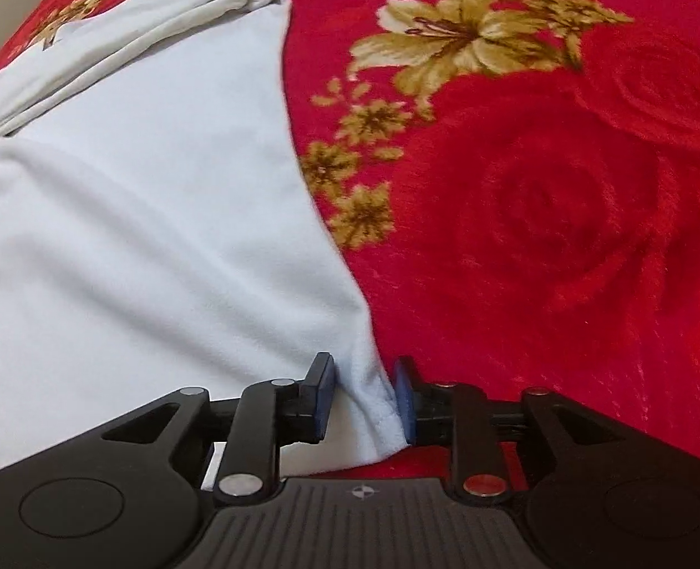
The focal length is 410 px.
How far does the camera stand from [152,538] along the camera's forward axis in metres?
0.044

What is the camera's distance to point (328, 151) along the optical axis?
0.210 metres

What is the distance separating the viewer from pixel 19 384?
195mm

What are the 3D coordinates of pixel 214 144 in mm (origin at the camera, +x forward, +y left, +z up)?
(221, 78, 80)

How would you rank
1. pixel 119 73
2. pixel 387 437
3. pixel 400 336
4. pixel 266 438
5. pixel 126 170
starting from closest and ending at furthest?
pixel 266 438 < pixel 387 437 < pixel 400 336 < pixel 126 170 < pixel 119 73

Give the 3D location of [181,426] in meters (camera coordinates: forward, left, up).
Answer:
(0.075, 0.034, -0.028)

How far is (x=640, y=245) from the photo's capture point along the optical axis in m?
0.162

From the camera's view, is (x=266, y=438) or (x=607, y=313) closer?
(x=266, y=438)

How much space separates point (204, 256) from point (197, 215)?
0.092ft

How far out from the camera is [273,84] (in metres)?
0.232

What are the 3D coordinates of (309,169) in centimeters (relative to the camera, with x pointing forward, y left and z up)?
(20.7, 2.1, 5.9)

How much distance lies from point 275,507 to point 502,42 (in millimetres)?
274

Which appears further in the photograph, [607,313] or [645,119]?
[645,119]

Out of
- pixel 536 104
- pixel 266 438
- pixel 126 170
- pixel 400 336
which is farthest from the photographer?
pixel 126 170

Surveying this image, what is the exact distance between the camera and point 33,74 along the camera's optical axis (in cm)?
31.1

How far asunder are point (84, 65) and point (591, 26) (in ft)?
1.423

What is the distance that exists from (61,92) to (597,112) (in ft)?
1.422

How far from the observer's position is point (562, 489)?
0.174ft

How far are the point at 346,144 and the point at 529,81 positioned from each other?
4.55 inches

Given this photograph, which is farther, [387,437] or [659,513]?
[387,437]

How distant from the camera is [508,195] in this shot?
0.600ft

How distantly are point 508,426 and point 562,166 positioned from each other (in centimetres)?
15.1

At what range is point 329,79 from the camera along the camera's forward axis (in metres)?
0.233
